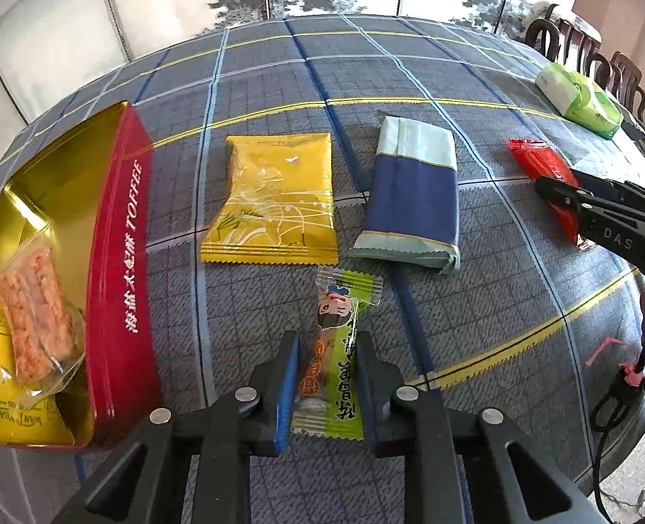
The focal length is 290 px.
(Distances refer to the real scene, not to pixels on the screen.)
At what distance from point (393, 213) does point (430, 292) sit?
0.147 feet

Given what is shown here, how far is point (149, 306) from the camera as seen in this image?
136 mm

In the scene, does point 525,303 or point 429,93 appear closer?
point 525,303

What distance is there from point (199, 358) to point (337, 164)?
142mm

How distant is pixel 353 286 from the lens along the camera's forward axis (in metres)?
0.129

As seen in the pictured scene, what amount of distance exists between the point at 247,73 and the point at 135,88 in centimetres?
17.5

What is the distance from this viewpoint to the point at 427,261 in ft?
0.440

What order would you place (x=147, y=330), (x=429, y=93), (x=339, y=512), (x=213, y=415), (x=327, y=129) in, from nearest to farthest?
(x=213, y=415), (x=339, y=512), (x=147, y=330), (x=327, y=129), (x=429, y=93)

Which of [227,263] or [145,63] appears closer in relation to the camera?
[227,263]

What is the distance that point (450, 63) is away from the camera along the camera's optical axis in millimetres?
278

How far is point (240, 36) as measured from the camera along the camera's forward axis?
1.073ft

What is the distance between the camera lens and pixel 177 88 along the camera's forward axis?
0.820 ft

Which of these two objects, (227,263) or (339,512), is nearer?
(339,512)

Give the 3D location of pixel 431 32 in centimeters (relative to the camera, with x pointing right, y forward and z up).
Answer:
(18.8, 35.2, 40.4)

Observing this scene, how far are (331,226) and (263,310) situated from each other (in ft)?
0.186

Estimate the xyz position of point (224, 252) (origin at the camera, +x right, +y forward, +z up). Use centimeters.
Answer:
(-5.2, 14.5, 0.5)

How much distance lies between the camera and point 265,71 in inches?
9.95

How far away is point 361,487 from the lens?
9.5cm

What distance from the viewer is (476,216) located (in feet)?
0.532

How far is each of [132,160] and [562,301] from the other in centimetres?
29.4

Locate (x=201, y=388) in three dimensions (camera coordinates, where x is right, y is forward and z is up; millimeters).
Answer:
(-58, 117, -60)

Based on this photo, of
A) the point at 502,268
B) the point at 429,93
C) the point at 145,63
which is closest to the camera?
the point at 502,268

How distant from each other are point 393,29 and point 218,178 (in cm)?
40.2
